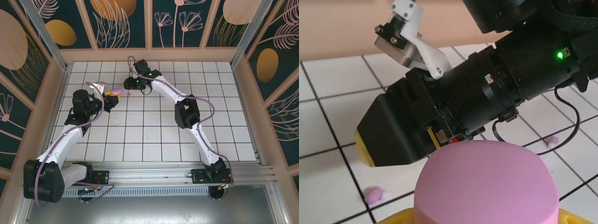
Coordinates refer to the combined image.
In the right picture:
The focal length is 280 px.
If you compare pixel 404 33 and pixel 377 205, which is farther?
pixel 377 205

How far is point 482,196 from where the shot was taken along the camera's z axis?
0.227 ft

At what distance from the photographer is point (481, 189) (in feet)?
0.235

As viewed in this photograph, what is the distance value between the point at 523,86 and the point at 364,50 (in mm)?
410

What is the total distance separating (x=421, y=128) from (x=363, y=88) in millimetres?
281

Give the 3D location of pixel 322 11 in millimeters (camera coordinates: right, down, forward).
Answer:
(-195, -157, 467)

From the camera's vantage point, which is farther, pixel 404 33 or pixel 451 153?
pixel 404 33

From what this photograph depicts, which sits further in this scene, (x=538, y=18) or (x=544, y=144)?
(x=544, y=144)

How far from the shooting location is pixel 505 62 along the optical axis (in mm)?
214

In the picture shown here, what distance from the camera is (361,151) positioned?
241 mm

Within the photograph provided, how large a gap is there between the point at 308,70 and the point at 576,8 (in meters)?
0.424

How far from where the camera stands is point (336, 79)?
18.81 inches

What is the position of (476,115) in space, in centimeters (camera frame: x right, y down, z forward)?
(2.3, 0.3, 22.9)

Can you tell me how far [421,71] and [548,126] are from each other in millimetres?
354

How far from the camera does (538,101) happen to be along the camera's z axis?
21.93 inches

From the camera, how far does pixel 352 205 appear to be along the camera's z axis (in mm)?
323

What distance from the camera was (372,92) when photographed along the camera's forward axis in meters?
0.471

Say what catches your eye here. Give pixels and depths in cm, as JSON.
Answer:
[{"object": "charging case", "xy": [486, 219], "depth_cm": 6.3}]
